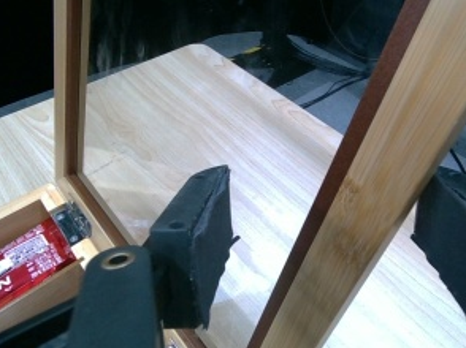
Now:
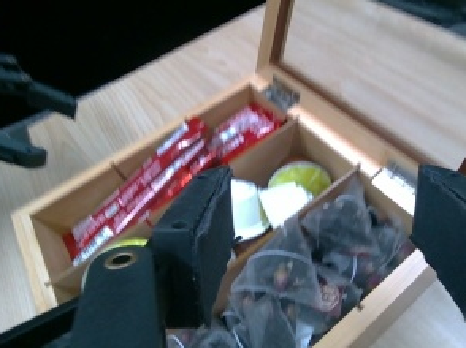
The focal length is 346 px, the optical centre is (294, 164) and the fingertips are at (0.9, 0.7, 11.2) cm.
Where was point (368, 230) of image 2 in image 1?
out of view
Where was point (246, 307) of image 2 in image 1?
out of view
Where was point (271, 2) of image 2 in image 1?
[58, 97]
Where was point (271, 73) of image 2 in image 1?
[67, 189]
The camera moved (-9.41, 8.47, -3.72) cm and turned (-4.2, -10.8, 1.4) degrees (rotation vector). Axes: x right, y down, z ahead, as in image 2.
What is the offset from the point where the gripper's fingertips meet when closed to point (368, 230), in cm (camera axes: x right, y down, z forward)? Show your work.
Same point in image 1: out of view, so can't triangulate
Estimated depth ≈ 22.8 cm
Right of the camera = (x - centre x) · depth / focal length = (368 - 294) · 22.8 / 346 = 4.9 cm
Down from the camera = (y - centre y) · depth / focal length = (230 - 164) · 22.8 / 346 = 4.3 cm
From the fingertips = (right, down, depth) - fingertips = (4.9, 4.3, 22.8) - (0.9, 0.7, 11.2) = (4.0, 3.6, 11.6) cm
Between the fingers? no
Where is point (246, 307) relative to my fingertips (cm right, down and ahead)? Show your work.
Same point in image 1: out of view, so can't triangulate
Estimated depth ≈ 21.3 cm
Right of the camera = (x - centre x) · depth / focal length = (246 - 294) · 21.3 / 346 = -3.0 cm
Down from the camera = (y - centre y) · depth / focal length = (307 - 164) · 21.3 / 346 = 8.8 cm
From the fingertips = (right, down, depth) - fingertips = (-3.0, 8.8, 21.3) - (0.9, 0.7, 11.2) = (-3.9, 8.1, 10.1) cm
Between the fingers? no
